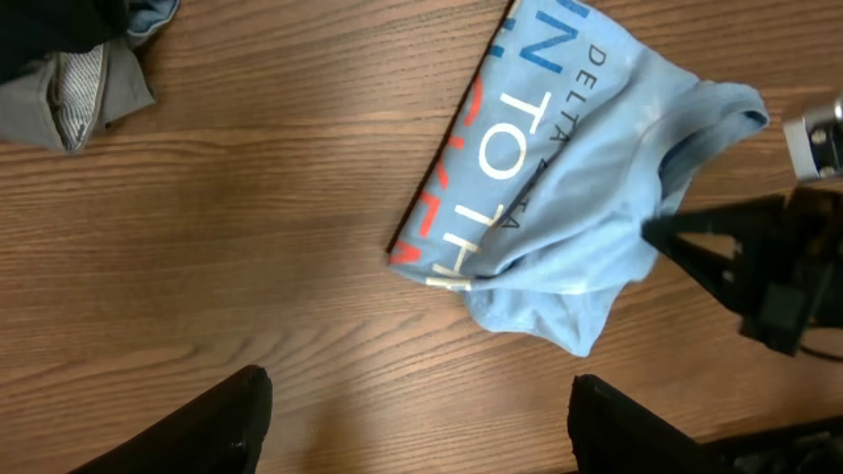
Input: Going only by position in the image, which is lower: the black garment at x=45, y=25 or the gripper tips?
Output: the gripper tips
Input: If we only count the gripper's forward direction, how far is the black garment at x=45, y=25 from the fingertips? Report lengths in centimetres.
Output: approximately 12.4 centimetres
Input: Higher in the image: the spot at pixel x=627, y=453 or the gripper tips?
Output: the gripper tips
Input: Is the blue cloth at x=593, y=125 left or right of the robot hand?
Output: right
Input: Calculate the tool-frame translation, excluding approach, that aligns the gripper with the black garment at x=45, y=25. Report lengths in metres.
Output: 0.154 metres left / 0.074 metres up
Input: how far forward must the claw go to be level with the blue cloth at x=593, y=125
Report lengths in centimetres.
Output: approximately 24.1 centimetres
